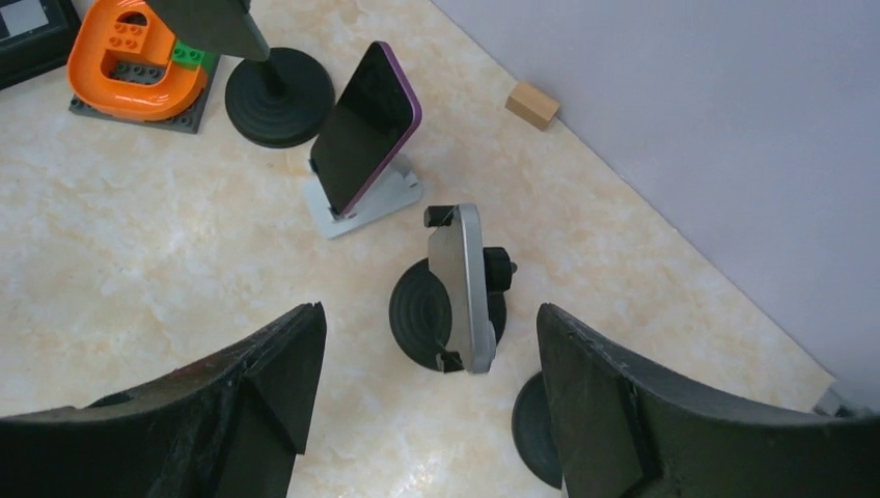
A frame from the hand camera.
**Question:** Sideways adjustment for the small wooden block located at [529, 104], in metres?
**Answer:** Roughly 0.099 m to the right.

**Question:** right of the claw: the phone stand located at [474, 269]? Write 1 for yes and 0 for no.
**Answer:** 1

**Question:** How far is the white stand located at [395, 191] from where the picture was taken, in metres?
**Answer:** That's 0.456 m.

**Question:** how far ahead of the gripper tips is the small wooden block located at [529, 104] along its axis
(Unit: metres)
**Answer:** Approx. 0.342 m.

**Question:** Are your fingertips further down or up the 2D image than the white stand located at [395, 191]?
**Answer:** In the 2D image, the fingertips appear further down.

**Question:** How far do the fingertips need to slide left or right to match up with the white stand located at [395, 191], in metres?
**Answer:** Estimate: 0.040 m to the left.

